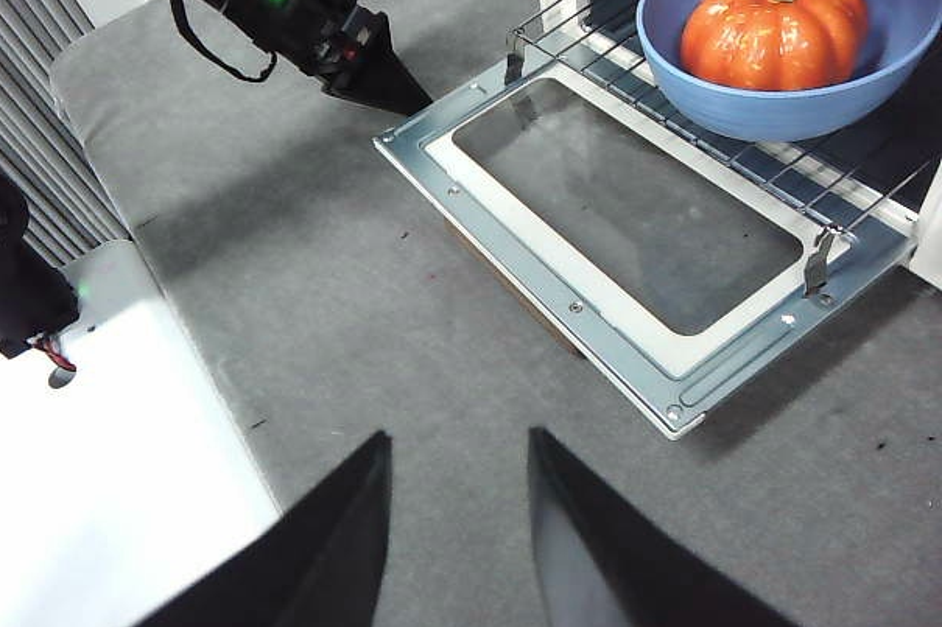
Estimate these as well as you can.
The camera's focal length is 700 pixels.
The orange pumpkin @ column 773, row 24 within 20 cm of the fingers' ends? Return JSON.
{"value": false}
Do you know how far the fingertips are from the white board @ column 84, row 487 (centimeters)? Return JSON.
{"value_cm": 37.6}
